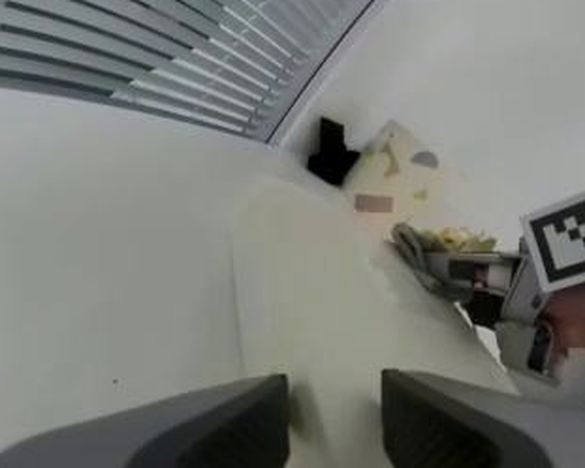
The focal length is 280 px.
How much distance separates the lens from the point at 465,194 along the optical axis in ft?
1.91

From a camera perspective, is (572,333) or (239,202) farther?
(239,202)

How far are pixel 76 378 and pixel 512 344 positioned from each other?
30.1 cm

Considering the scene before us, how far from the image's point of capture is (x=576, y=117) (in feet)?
1.39

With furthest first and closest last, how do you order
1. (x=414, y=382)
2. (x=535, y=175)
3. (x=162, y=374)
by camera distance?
(x=535, y=175) → (x=162, y=374) → (x=414, y=382)

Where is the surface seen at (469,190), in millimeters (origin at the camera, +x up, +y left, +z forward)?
(103, -406, 577)

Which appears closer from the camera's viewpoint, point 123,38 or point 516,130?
point 123,38

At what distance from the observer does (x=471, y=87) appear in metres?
0.54

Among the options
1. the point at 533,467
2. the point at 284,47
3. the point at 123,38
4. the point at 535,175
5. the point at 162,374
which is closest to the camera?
the point at 533,467

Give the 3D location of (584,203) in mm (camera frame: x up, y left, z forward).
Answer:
(24, -210, 144)

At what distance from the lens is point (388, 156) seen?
0.52 meters

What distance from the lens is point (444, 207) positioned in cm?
61.0

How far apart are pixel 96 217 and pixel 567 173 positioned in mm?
792

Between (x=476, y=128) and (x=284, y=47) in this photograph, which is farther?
(x=476, y=128)

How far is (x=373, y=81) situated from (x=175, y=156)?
483 mm

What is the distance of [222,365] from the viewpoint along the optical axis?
0.474 ft

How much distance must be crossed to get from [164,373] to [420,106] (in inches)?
28.02

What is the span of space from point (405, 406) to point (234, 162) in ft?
1.16

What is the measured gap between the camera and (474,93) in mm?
536

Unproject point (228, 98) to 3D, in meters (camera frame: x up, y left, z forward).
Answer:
(0.224, 0.109, 0.446)

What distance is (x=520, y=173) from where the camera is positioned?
0.51m

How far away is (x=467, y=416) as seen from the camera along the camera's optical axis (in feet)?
0.18

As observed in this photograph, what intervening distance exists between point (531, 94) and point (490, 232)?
33.6 centimetres
